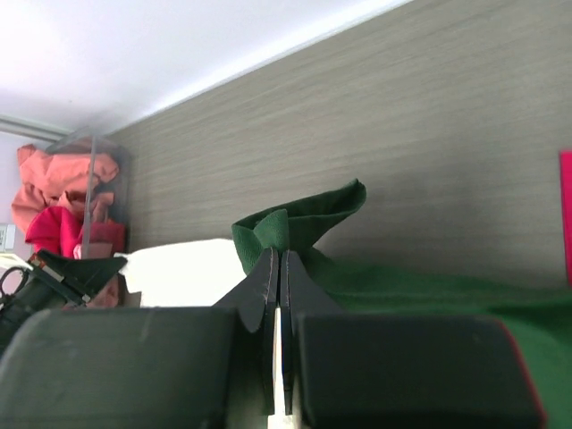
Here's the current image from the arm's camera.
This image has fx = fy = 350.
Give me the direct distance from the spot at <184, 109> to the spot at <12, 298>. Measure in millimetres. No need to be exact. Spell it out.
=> three hundred sixty-four millimetres
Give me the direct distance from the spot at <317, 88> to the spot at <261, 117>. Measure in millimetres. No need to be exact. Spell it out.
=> ninety-two millimetres
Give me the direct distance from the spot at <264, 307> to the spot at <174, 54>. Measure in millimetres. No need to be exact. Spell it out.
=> four hundred eighty-seven millimetres
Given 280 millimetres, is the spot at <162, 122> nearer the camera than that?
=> no
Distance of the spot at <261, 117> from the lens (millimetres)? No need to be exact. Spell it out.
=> four hundred sixty millimetres
